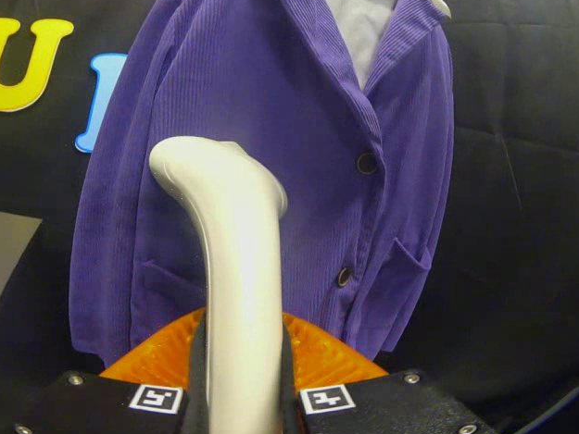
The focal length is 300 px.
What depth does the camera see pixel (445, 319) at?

66.6 cm

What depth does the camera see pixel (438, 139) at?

31.1 cm

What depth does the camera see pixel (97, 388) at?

6.1 cm

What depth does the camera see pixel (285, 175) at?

24.1 cm

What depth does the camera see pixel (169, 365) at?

9.1 cm

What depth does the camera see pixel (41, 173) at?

57.6 cm

